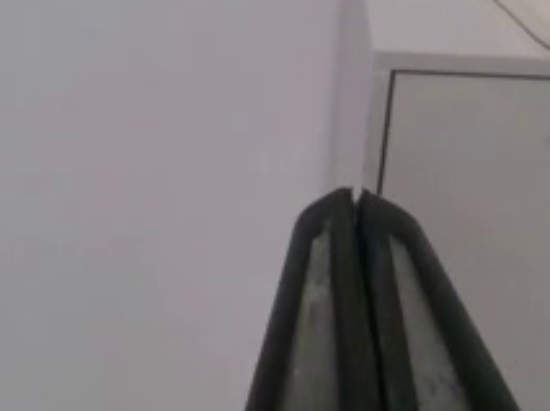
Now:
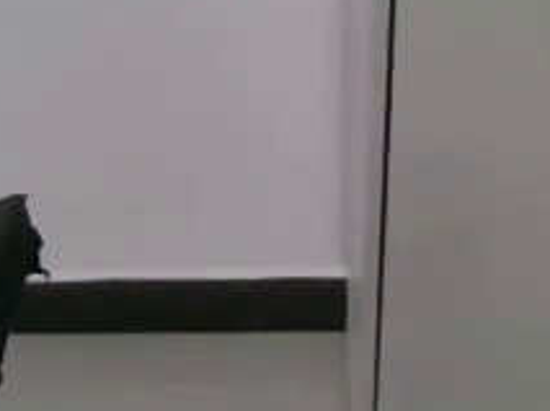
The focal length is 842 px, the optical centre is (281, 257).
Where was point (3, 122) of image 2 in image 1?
[25, 365]
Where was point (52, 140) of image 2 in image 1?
[65, 380]
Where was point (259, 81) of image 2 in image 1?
[243, 352]
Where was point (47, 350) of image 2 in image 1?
out of view
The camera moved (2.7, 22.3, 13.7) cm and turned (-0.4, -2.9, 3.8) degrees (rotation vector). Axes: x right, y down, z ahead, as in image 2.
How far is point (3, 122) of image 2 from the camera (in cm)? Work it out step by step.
In image 1: (25, 365)
Lens distortion: small
With the camera's turn undone = (25, 365) rotated by (0.4, 2.9, -3.8) degrees = (78, 373)
Shift in y = 373 - 122 = 251 px
Pixels from centre = 373 - 257 = 116 px
Depth = (focal length * move down - pixels from centre * move ahead) / shift = (842 * 22.3 - 116 * 13.7) / 251 = (18776.6 - 1589.2) / 251 = 17187.4 / 251 = 68.5 cm
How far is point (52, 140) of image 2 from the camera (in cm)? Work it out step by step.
In image 1: (65, 380)
Lens distortion: small
With the camera's turn undone = (65, 380) rotated by (0.4, 2.9, -3.8) degrees = (118, 385)
Shift in y = 385 - 140 = 245 px
Pixels from centre = 385 - 257 = 128 px
Depth = (focal length * move down - pixels from centre * move ahead) / shift = (842 * 22.3 - 128 * 13.7) / 245 = (18776.6 - 1753.6) / 245 = 17023 / 245 = 69.5 cm
